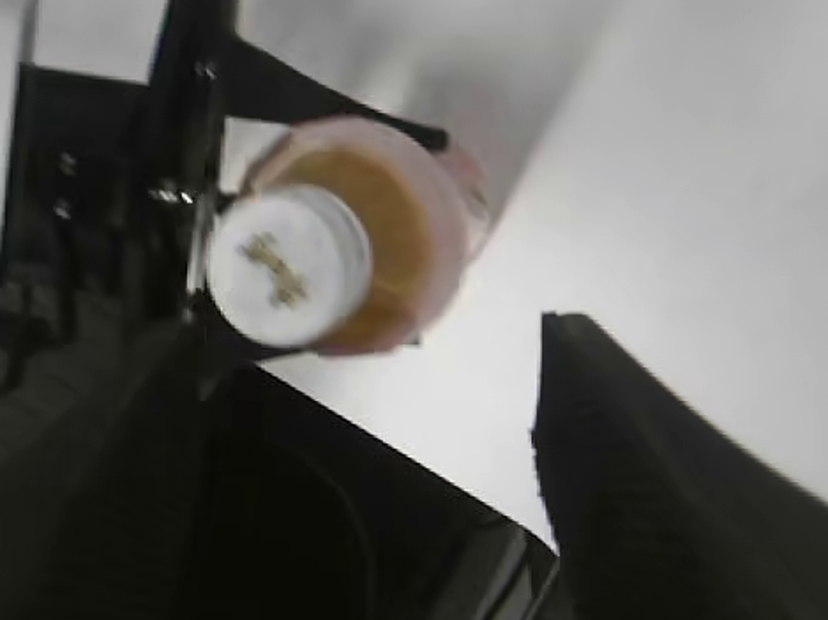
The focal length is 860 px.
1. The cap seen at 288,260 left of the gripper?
yes
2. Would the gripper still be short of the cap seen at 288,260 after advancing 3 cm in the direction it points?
yes
